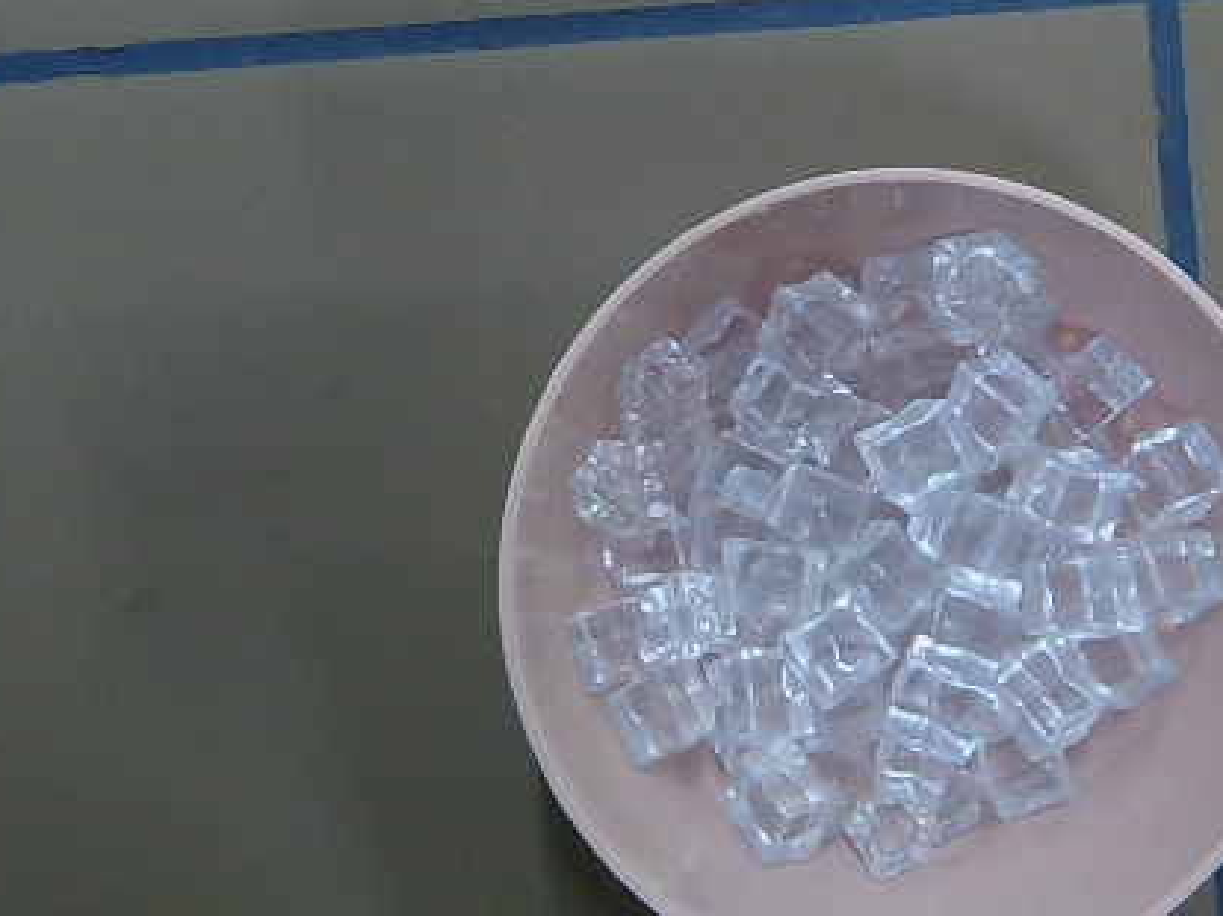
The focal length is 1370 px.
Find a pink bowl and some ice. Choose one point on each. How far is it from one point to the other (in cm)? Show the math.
Pink bowl: pixel (1017, 902), depth: about 35.5 cm
Ice: pixel (920, 453), depth: about 37.6 cm
Difference in the image plane: about 11.6 cm
Depth difference = 37.6 - 35.5 = 2.1 cm
Straight-line distance = sqrt(difference in the image plane^2 + depth difference^2) = sqrt(11.6^2 + 2.1^2) = 11.8 cm
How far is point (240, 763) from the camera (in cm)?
42.8
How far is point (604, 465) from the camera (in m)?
0.382
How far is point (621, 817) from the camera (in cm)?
34.9
